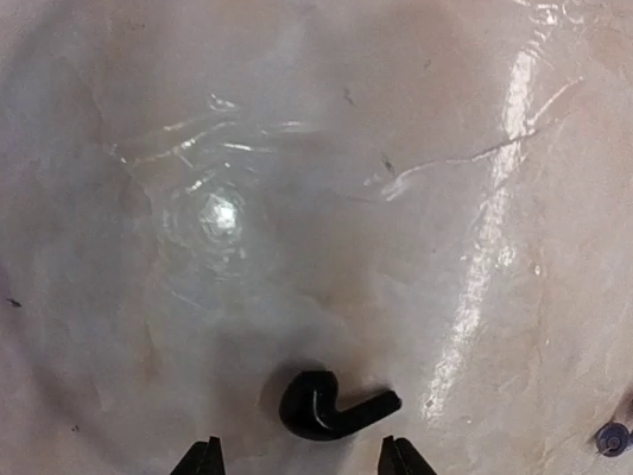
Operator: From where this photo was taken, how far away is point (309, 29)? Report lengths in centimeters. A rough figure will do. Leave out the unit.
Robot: 9
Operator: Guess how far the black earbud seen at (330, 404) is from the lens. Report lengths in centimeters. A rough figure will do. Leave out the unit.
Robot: 11
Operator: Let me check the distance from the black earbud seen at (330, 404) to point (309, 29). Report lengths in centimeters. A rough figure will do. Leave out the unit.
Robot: 10
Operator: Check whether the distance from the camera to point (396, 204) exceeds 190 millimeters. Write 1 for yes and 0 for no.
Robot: 0
